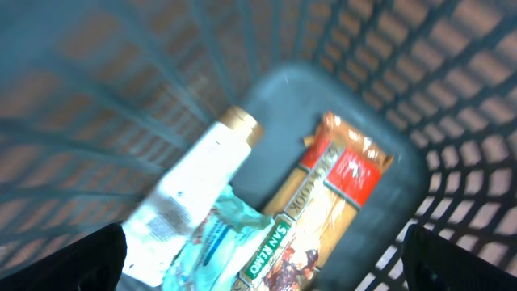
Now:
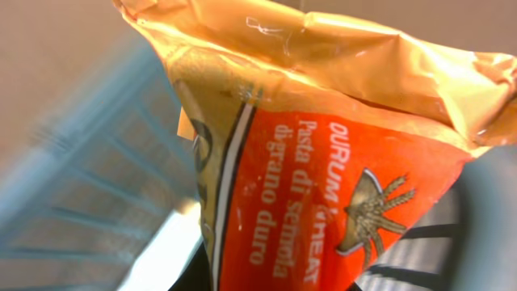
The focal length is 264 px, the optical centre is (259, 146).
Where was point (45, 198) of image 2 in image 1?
[55, 45]
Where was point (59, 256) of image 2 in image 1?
[74, 154]
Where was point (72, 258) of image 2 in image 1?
[91, 160]
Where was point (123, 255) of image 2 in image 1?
[151, 169]
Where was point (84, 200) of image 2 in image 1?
[117, 73]
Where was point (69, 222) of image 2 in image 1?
[91, 104]
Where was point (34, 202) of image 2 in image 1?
[34, 46]
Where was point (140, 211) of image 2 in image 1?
[182, 114]
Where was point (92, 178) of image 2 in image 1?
[134, 35]
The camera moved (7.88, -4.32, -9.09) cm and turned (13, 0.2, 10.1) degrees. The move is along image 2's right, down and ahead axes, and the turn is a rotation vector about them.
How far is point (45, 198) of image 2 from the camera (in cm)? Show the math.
In image 1: (55, 45)
Lens distortion: small
Without the rotation = (55, 45) rotated by (-13, -0.2, -10.1) degrees = (53, 144)
Disparity in y = 144 - 198 = -54 px
Pixels from centre = 144 - 146 = -2 px
Depth = (focal length · move down - pixels from centre · move ahead) / disparity = (264 · (-4.32) - (-2) · (-9.09)) / (-54) = (-1140.48 - 18.18) / (-54) = -1158.66 / (-54) = 21.5 cm
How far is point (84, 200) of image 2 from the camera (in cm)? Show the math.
In image 1: (117, 73)
Lens distortion: small
Without the rotation = (117, 73) rotated by (-13, -0.2, -10.1) degrees = (114, 159)
Disparity in y = 159 - 200 = -41 px
Pixels from centre = 159 - 146 = 13 px
Depth = (focal length · move down - pixels from centre · move ahead) / disparity = (264 · (-4.32) - 13 · (-9.09)) / (-41) = (-1140.48 - (-118.17)) / (-41) = -1022.31 / (-41) = 24.9 cm
